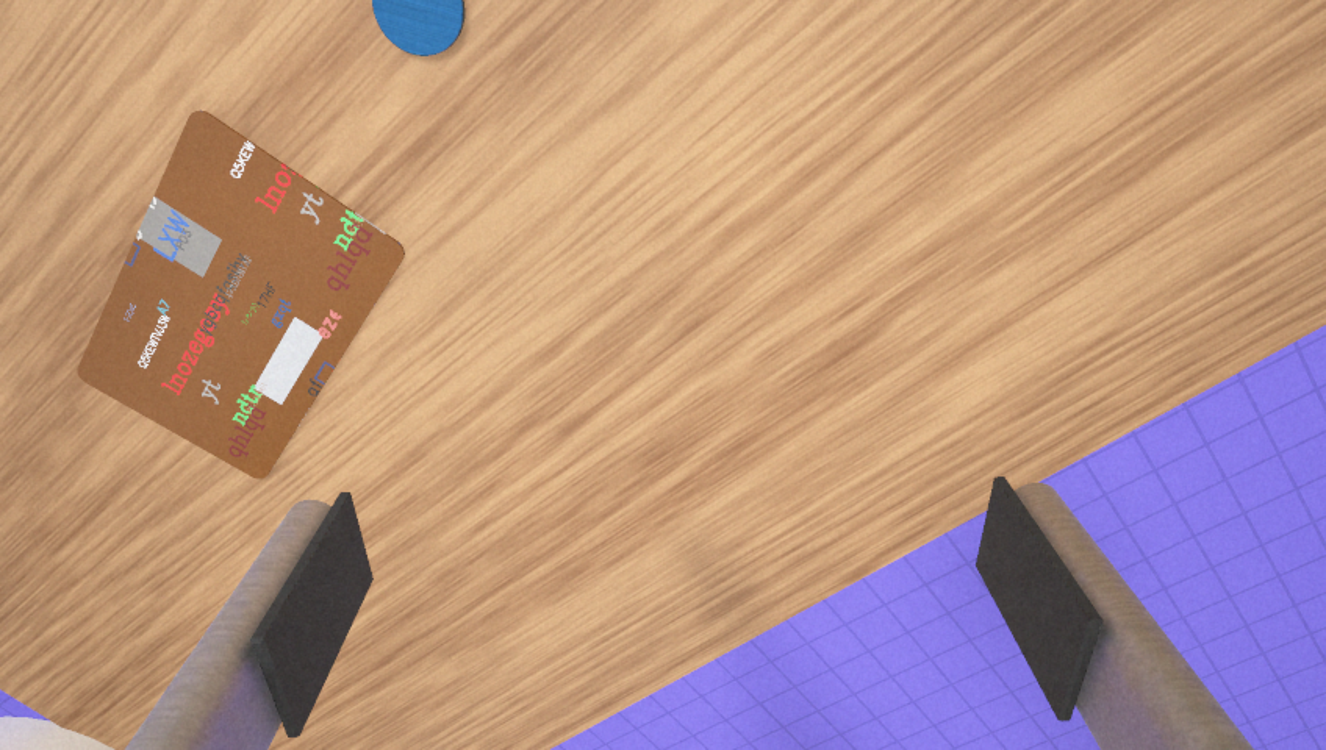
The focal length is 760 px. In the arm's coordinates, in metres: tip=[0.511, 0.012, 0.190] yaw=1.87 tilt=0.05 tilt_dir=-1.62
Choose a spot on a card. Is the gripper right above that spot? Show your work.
Card: pixel (235, 299)
Spot straight below the gripper: (686, 263)
Error right in the picture ≈ -0.112 m
Error up in the picture ≈ -0.007 m
Picture right, in the arm's axes = (cos(yaw), sin(yaw)) = (cos(1.87), sin(1.87)) = (-0.295, 0.956)
Picture up, in the arm's axes = (-sin(yaw), cos(yaw)) = (-0.956, -0.295)
Move = error right · picture right + error up · picture up = -0.112 · (-0.295, 0.956) + (-0.007) · (-0.956, -0.295) = (0.040, -0.105) m
Target = tip + move = (0.511, 0.012) + (0.040, -0.105) = (0.551, -0.093) m
Distance to move = √(0.040² + (-0.105)²) = 0.112 m
Lined up (within 0.02 m)? 0.112 ≥ 0.02, so no
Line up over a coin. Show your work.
Coin: pixel (421, 24)
Spot straight below the gripper: (686, 263)
Error right in the picture ≈ -0.054 m
Error up in the picture ≈ 0.053 m
Picture right, in the arm's axes = (cos(yaw), sin(yaw)) = (cos(1.87), sin(1.87)) = (-0.295, 0.956)
Picture up, in the arm's axes = (-sin(yaw), cos(yaw)) = (-0.956, -0.295)
Move = error right · picture right + error up · picture up = -0.054 · (-0.295, 0.956) + 0.053 · (-0.956, -0.295) = (-0.035, -0.067) m
Target = tip + move = (0.511, 0.012) + (-0.035, -0.067) = (0.476, -0.055) m
Distance to move = √((-0.035)² + (-0.067)²) = 0.076 m
Lined up already (within 0.02 m)? 0.076 ≥ 0.02, so no
